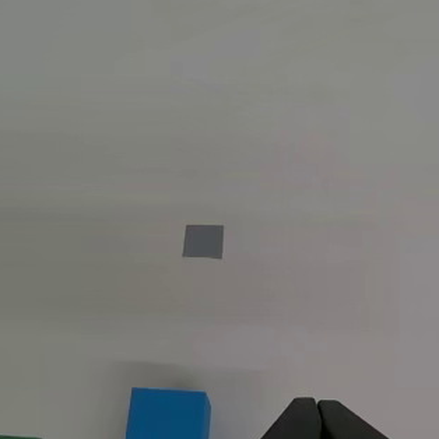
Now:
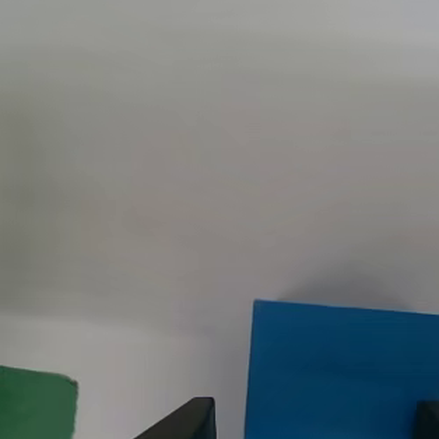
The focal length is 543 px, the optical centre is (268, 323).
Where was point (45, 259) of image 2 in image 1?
[35, 381]
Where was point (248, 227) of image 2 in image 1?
[134, 363]
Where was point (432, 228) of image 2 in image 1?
[217, 360]
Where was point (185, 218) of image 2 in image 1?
[105, 360]
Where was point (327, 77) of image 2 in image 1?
[170, 300]
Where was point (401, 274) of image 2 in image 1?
[204, 381]
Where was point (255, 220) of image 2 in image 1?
[138, 360]
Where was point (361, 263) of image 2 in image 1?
[186, 377]
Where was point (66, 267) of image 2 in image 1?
[45, 385]
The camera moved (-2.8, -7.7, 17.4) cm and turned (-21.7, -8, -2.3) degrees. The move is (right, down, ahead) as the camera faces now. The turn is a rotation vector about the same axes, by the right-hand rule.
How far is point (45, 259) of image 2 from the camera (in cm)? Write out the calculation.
Match in image 1: (35, 381)
Lens distortion: small
Corrected for the turn = (35, 381) rotated by (21.7, 8, 2.3) degrees = (117, 165)
Disparity in y = 165 − 259 = -94 px
Pixels from centre = 165 − 323 = -158 px
Depth = (focal length × move down − pixels from centre × move ahead) / disparity = (543 × (-7.7) − (-158) × 17.4) / (-94) = (-4181.1 − (-2749.2)) / (-94) = -1431.9 / (-94) = 15.2 cm
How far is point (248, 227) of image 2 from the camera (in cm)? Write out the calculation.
Match in image 1: (134, 363)
Lens distortion: small
Corrected for the turn = (134, 363) rotated by (21.7, 8, 2.3) degrees = (211, 149)
Disparity in y = 149 − 227 = -78 px
Pixels from centre = 149 − 323 = -174 px
Depth = (focal length × move down − pixels from centre × move ahead) / disparity = (543 × (-7.7) − (-174) × 17.4) / (-78) = (-4181.1 − (-3027.6)) / (-78) = -1153.5 / (-78) = 14.8 cm
